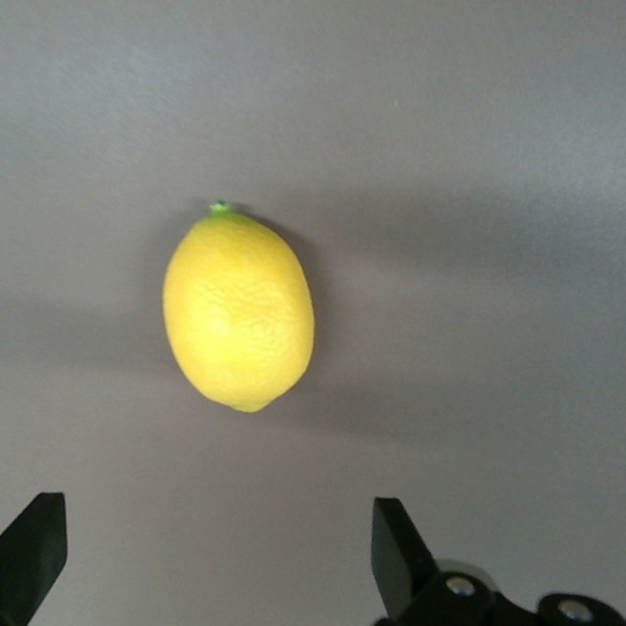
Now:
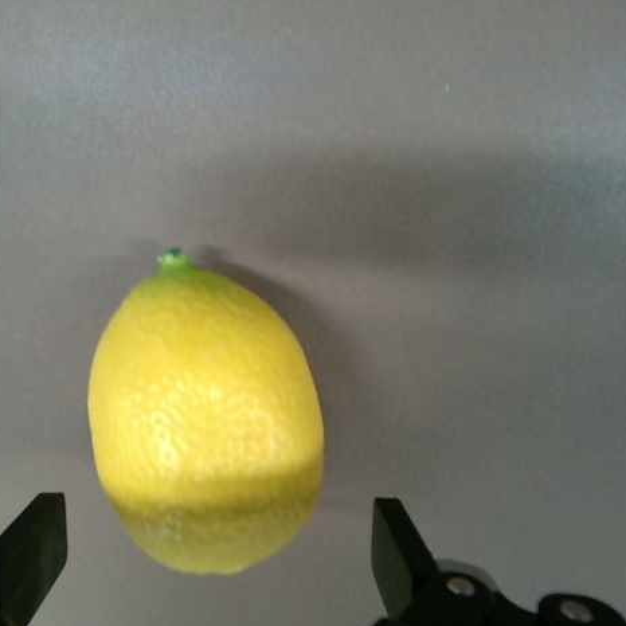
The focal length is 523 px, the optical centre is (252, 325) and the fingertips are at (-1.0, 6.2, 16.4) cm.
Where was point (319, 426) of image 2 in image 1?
[310, 312]
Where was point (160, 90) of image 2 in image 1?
[211, 98]
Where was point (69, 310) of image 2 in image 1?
[147, 246]
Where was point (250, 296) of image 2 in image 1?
[270, 231]
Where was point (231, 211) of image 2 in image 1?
[257, 180]
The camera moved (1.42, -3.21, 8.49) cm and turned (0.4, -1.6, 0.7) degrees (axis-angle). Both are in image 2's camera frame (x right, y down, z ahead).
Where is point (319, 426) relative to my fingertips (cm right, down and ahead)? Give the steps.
Same point in image 1: (310, 312)
Lens distortion: small
Without the rotation = (310, 312) rotated by (-0.4, 1.6, -0.7) degrees = (325, 315)
Shift in y = 315 - 426 = -111 px
Pixels from centre = 315 - 325 = -10 px
Depth = (focal length * move down - pixels from centre * move ahead) / shift = (523 * (-3.21) - (-10) * 8.49) / (-111) = (-1678.83 - (-84.9)) / (-111) = -1593.93 / (-111) = 14.4 cm
Right of the camera = (x - centre x) * depth / focal length = (319 - 252) * 14.4 / 523 = 1.8 cm
Down from the camera = (y - centre y) * depth / focal length = (426 - 325) * 14.4 / 523 = 2.8 cm
From the fingertips = (right, down, depth) - fingertips = (1.8, 2.8, 14.4) - (-1.0, 6.2, 16.4) = (2.8, -3.4, -2.0) cm
Would the fingertips close on that exact spot? no
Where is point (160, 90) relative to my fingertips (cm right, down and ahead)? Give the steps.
Same point in image 1: (211, 98)
Lens distortion: small
Without the rotation = (211, 98) rotated by (-0.4, 1.6, -0.7) degrees = (223, 103)
Shift in x = 223 - 160 = 63 px
Pixels from centre = 223 - 252 = -29 px
Depth = (focal length * move right - pixels from centre * move ahead) / shift = (523 * 1.42 - (-29) * 8.49) / 63 = (742.66 - (-246.21)) / 63 = 988.87 / 63 = 15.7 cm
Right of the camera = (x - centre x) * depth / focal length = (160 - 252) * 15.7 / 523 = -2.8 cm
Down from the camera = (y - centre y) * depth / focal length = (90 - 325) * 15.7 / 523 = -7.1 cm
From the fingertips = (right, down, depth) - fingertips = (-2.8, -7.1, 15.7) - (-1.0, 6.2, 16.4) = (-1.8, -13.3, -0.7) cm
Would the fingertips close on that exact spot? no
